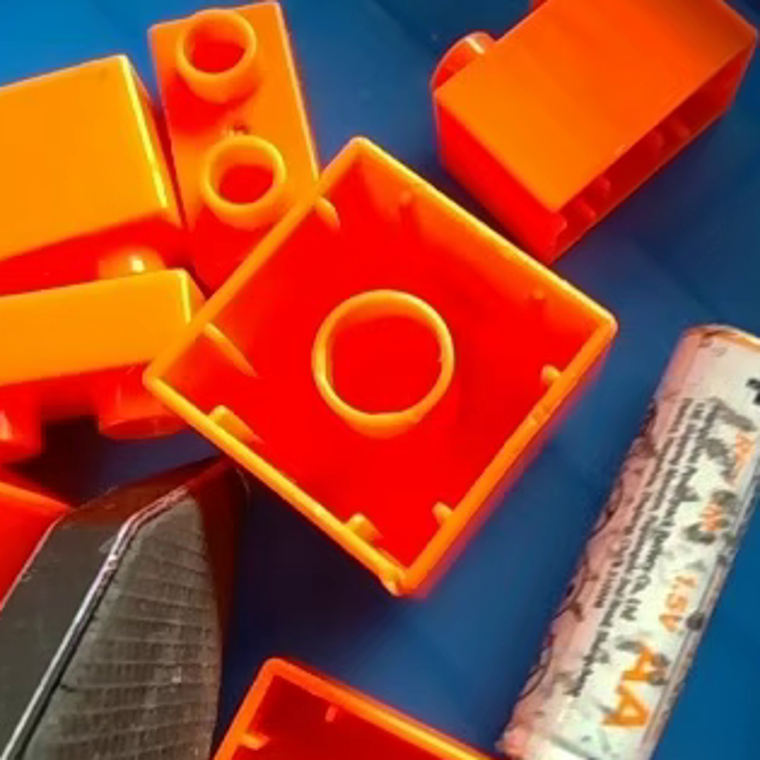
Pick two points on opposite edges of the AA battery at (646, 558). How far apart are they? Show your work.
True size ≈ 1.4 cm
Opposite edges: (592, 536), (719, 588)
Apparent size = √((719 − 592)² + (588 − 536)²) = 137 px
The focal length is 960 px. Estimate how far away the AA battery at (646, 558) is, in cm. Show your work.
Distance = focal length × true size / apparent size = 960 × 1.4 / 137 = 9.8 cm
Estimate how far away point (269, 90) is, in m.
0.106
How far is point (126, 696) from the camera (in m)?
0.068
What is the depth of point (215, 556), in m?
0.088
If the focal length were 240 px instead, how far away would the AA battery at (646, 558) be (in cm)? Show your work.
Distance = focal length × true size / apparent size = 240 × 1.4 / 137 = 2.5 cm
